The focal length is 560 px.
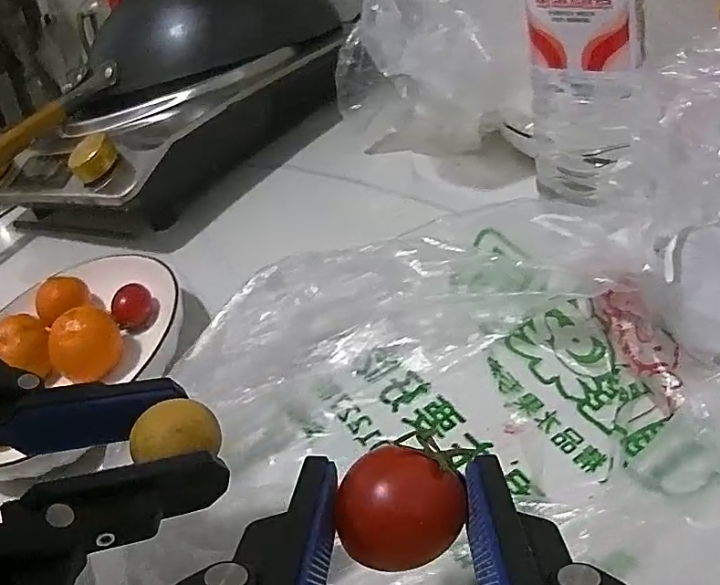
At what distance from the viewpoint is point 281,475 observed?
23.0 cm

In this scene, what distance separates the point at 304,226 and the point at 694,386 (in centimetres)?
28.2

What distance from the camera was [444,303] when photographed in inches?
10.79

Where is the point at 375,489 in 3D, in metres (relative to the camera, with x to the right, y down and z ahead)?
(0.003, 0.040, 0.109)

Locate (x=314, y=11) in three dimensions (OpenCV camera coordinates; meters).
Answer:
(-0.052, -0.301, 0.549)

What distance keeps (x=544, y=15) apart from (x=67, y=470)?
1.084 feet

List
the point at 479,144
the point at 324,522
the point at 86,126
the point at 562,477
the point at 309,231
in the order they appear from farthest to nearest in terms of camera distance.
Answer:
the point at 86,126, the point at 479,144, the point at 309,231, the point at 562,477, the point at 324,522

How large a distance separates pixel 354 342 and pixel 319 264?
4.2 centimetres

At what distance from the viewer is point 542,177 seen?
313 millimetres

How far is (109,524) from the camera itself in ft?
0.37

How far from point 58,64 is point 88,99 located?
2.201 feet

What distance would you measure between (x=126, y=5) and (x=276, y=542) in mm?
607

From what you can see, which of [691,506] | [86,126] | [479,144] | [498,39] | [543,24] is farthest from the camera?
[86,126]

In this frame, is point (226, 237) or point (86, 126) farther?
point (86, 126)

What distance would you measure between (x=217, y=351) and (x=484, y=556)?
0.587 feet

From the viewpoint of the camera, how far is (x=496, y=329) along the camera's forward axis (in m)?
0.27

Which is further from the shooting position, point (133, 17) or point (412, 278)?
point (133, 17)

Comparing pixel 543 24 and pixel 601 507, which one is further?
pixel 543 24

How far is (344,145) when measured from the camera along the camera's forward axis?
0.51 meters

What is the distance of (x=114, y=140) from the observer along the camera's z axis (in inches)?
17.02

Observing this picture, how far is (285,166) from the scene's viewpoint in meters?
0.50

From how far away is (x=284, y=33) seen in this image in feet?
1.70

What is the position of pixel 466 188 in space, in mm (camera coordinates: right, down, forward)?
(77, -76, 401)
